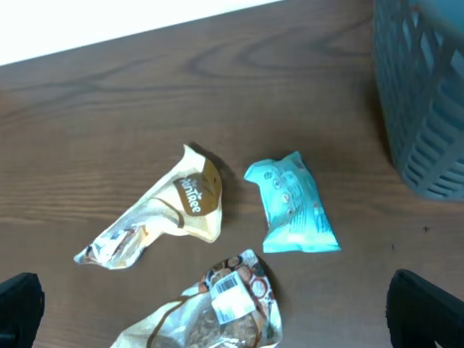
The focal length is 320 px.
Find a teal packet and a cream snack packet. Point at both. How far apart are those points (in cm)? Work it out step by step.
Teal packet: at (298, 226), depth ≈ 34.1 cm
Cream snack packet: at (175, 209), depth ≈ 38.2 cm
Gap across the image ≈ 13.3 cm
Depth gap = 38.2 − 34.1 = 4.1 cm
Distance = √(gap across the image² + depth gap²) = √(13.3² + 4.1²) = 13.9 cm
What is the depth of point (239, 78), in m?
0.479
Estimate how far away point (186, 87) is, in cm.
50.6
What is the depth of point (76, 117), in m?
0.562
